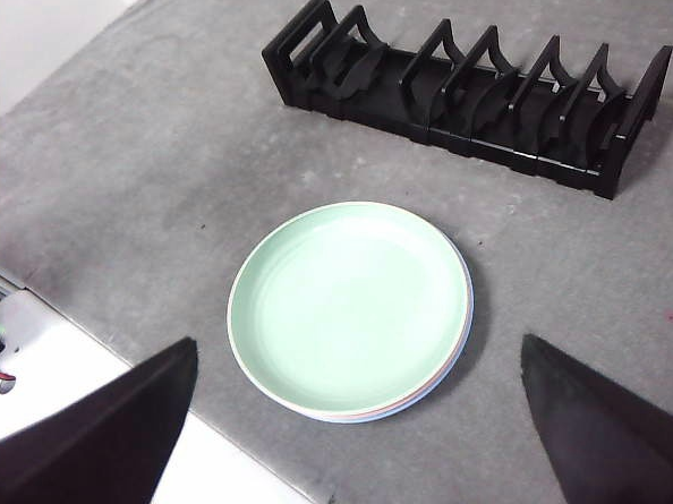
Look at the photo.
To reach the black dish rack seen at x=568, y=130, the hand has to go right.
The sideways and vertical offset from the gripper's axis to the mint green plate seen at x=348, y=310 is 10 millimeters left and 158 millimeters down.
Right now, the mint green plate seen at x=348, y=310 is 331 millimeters from the gripper tips.
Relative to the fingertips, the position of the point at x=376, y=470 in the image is lower.
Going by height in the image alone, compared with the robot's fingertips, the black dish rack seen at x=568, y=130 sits higher.
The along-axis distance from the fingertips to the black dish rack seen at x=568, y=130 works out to 342 millimeters.
